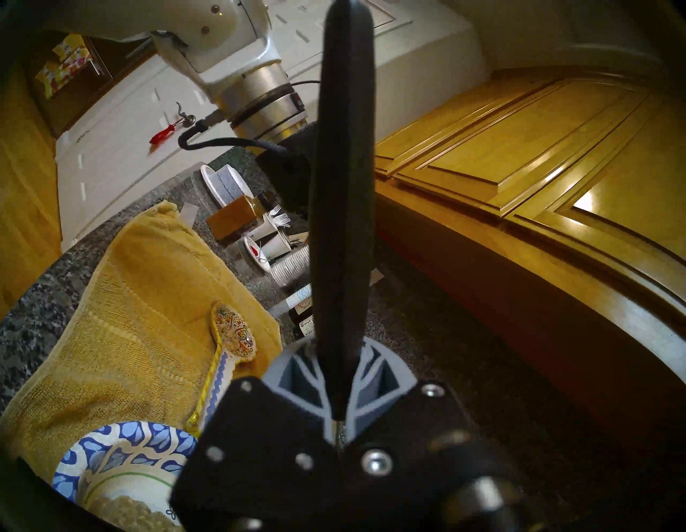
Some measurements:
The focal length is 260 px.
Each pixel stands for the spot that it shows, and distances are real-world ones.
The Euclidean distance from the point at (525, 278) to the point at (174, 415) measures 48.5 cm.
The camera is separated from the point at (241, 64) by 20.5 cm.
Relative to the camera, the point at (238, 326) sits at a depth of 45.6 cm.
Weighing the point at (398, 185) against the point at (174, 415) for camera distance, the nearer is the point at (174, 415).
The difference in camera distance, the point at (402, 174) minus the point at (531, 238), is 37.1 cm.
The point at (398, 185) lies at a distance from the point at (241, 64) of about 63.9 cm.
